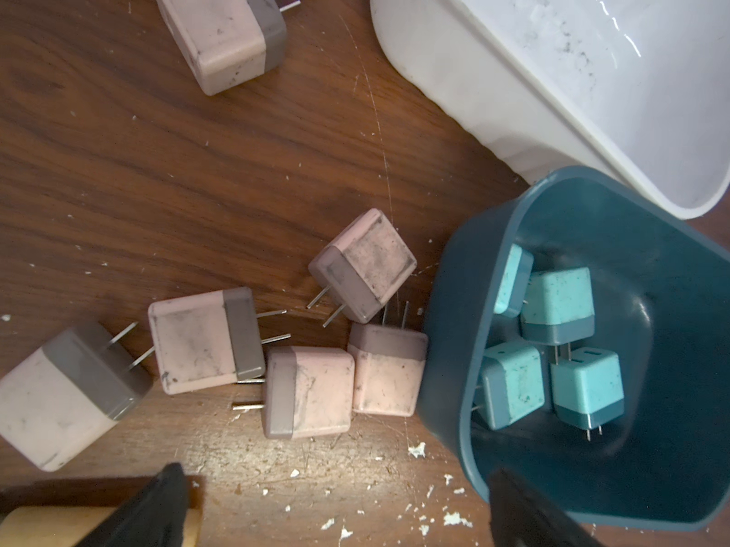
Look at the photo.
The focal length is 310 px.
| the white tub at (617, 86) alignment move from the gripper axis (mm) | right by 216 and up by 112 |
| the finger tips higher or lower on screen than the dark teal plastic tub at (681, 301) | lower |
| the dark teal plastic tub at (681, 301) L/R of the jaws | right |
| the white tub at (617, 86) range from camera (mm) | 233 |
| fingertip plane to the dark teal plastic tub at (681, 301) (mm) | 136 |
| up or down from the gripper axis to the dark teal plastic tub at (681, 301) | down |
